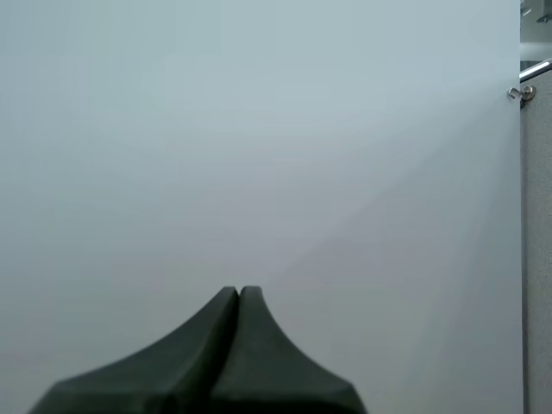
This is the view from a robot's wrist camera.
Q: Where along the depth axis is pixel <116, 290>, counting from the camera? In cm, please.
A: 43.6 centimeters
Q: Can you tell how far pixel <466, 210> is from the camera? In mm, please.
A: 470 millimeters
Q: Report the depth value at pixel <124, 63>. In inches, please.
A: 16.7 inches
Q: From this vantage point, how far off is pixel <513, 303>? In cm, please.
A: 48.0 centimeters
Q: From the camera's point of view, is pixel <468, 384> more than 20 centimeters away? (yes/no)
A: yes
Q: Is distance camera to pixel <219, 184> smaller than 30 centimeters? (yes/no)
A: no
